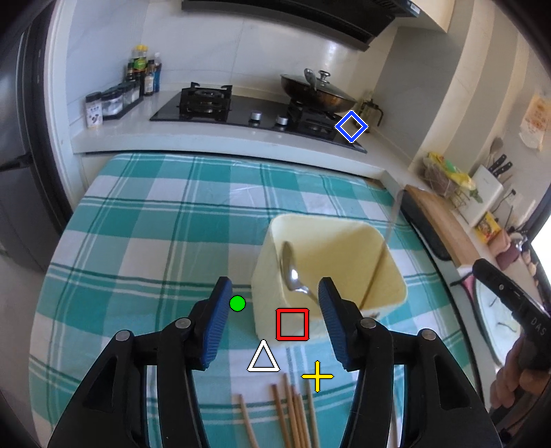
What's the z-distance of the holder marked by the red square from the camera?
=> I'd say 179 millimetres.
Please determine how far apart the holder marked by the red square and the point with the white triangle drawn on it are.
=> Somewhere around 105 millimetres.
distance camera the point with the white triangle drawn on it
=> I'd estimate 241 millimetres.
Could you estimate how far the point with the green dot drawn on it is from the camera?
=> Close to 284 millimetres.
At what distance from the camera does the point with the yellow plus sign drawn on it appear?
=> Roughly 232 millimetres from the viewpoint.
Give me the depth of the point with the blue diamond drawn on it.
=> Close to 977 millimetres.
